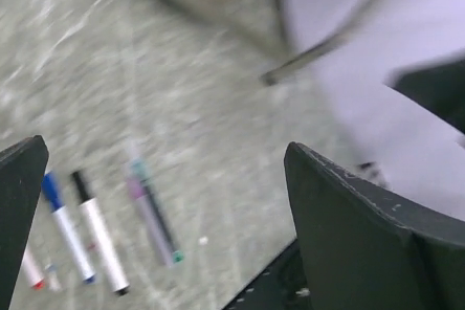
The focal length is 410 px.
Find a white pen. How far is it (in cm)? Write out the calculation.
Location: (89, 203)
Opposite edges: (76, 172), (123, 294)
Span in the image = sqrt((123 - 76)^2 + (294 - 172)^2) = 131 px
Real span ≈ 12.2 cm
Depth = focal length * real span / span in the image = 410 * 12.2 / 131 = 38.2 cm
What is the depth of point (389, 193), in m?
0.097
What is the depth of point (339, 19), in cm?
78.0
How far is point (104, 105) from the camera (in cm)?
45.1
